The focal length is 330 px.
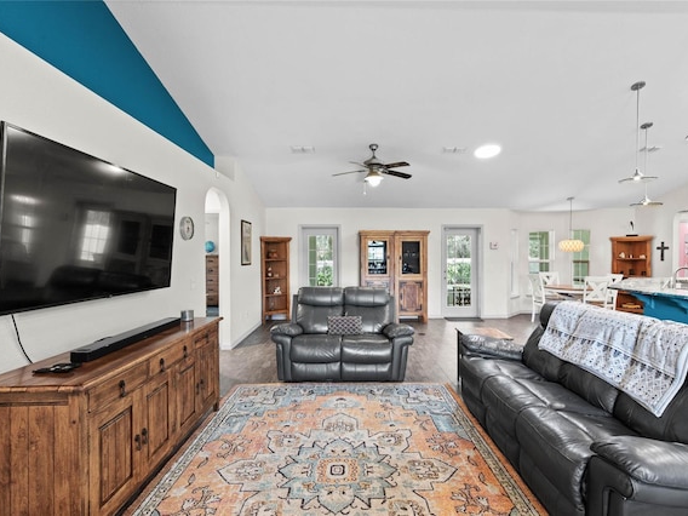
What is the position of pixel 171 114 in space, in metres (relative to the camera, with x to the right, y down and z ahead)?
(-1.83, -1.53, 3.62)

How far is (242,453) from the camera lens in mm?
2380

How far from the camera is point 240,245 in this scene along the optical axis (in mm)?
5333

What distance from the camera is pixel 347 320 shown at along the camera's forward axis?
13.0 feet

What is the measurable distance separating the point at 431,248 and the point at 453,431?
5.06 meters

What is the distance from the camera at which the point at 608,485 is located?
51.7 inches

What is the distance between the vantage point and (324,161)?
5130 mm

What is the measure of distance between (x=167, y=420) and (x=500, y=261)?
6931 millimetres

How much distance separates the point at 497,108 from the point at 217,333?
12.7 ft

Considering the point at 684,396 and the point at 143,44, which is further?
the point at 143,44

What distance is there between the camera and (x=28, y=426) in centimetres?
152

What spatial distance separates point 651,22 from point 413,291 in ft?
16.6

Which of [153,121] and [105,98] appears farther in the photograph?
[153,121]

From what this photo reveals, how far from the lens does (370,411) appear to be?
2957mm

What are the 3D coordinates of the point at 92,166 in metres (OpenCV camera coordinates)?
(-1.48, -0.54, 2.02)

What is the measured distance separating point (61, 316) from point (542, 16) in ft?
13.4

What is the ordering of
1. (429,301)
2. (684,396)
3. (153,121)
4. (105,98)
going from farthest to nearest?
(429,301)
(153,121)
(105,98)
(684,396)

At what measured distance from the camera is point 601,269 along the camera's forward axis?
24.6 feet

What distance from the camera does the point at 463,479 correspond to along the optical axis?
2.05 m

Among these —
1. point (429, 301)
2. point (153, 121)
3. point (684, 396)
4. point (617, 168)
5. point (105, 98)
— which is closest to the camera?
point (684, 396)

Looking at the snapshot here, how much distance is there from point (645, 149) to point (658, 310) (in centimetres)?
249

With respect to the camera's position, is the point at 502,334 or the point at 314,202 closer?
the point at 502,334

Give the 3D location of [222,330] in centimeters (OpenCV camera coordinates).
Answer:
(-177, 105, 494)
